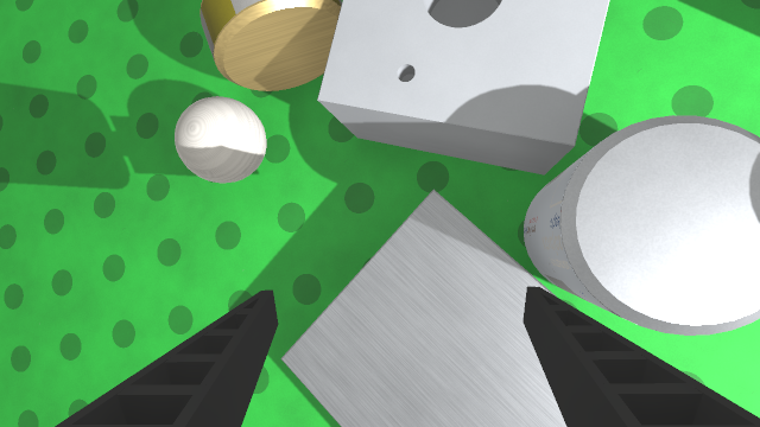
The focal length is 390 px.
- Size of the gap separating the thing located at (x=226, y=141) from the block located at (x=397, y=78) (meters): 0.057 m
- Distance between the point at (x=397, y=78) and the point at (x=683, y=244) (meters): 0.134 m
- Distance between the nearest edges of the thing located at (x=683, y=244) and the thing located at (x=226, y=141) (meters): 0.172 m
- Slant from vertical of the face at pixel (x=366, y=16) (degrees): 90°
